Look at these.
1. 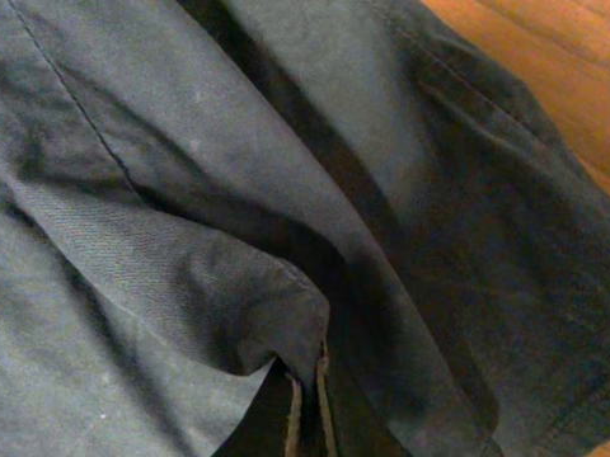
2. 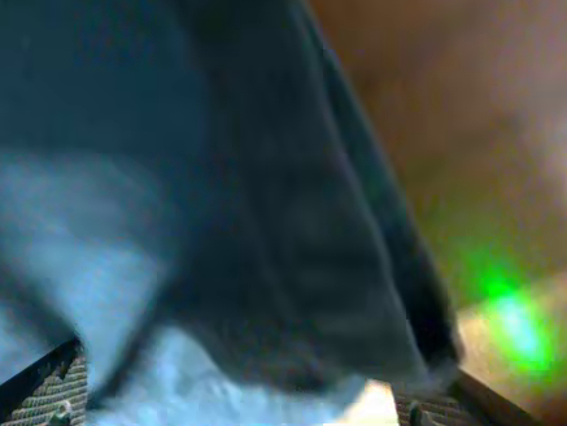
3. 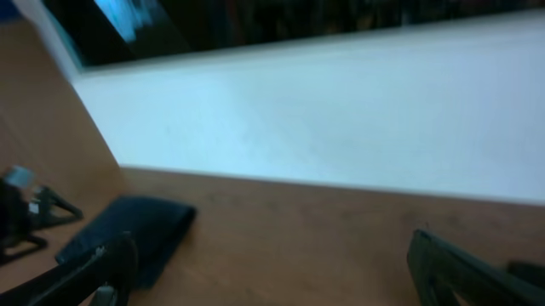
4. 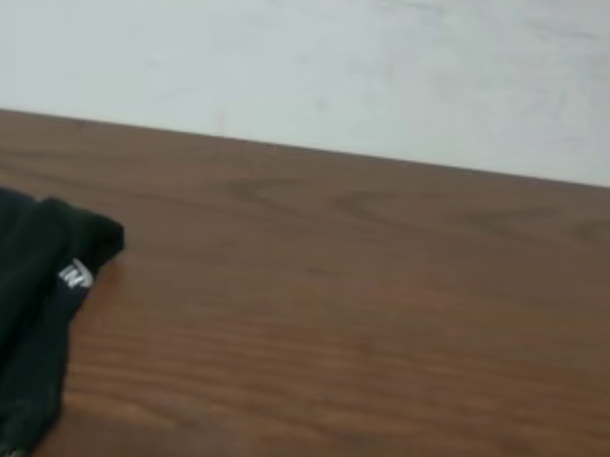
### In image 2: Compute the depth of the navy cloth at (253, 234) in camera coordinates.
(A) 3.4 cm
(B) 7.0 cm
B

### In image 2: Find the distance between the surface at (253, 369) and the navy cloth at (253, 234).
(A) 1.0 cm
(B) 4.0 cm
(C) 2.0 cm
B

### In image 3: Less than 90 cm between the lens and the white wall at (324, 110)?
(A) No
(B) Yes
B

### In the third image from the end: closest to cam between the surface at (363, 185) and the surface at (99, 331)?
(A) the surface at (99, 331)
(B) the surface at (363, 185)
B

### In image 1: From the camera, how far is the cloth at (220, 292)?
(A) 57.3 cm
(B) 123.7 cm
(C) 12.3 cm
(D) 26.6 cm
C

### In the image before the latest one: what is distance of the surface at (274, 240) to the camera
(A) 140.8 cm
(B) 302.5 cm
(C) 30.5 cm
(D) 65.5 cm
D

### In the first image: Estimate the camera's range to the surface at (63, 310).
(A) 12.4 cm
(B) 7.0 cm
A

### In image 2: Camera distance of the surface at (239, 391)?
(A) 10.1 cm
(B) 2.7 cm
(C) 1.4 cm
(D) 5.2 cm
A

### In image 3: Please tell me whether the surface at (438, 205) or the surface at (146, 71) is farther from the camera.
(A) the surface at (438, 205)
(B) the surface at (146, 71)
B

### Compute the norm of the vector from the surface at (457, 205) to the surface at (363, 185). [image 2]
1.6 cm

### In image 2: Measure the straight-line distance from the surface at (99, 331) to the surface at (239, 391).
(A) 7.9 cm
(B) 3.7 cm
B

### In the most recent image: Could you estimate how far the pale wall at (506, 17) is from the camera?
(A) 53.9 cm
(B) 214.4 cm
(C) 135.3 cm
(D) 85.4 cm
A

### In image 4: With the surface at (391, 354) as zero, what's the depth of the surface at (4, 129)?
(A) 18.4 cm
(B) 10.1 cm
A

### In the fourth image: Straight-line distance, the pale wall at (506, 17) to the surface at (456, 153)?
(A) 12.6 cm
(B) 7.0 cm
A

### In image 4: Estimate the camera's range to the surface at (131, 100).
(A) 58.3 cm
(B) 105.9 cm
A

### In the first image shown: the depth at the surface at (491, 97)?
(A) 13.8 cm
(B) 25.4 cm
A

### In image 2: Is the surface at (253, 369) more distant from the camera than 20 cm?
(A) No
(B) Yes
A

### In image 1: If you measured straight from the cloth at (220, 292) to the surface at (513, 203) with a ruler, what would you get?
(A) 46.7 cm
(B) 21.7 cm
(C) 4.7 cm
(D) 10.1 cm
D

